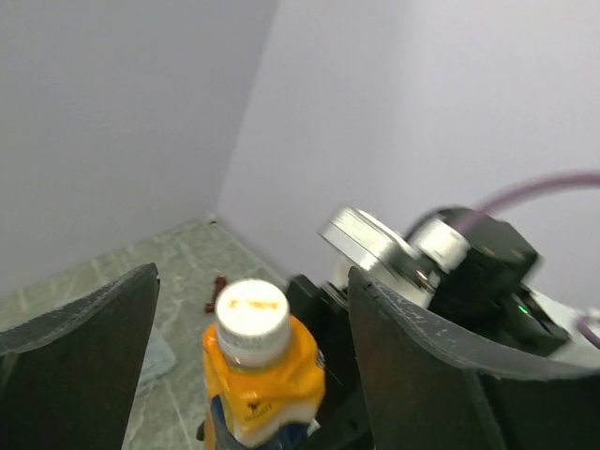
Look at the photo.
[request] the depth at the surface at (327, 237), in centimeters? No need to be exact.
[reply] 23
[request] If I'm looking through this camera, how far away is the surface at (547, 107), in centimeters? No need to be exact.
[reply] 66
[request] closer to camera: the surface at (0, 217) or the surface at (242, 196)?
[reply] surface at (0, 217)
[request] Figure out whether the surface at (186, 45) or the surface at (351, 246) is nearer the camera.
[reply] surface at (351, 246)
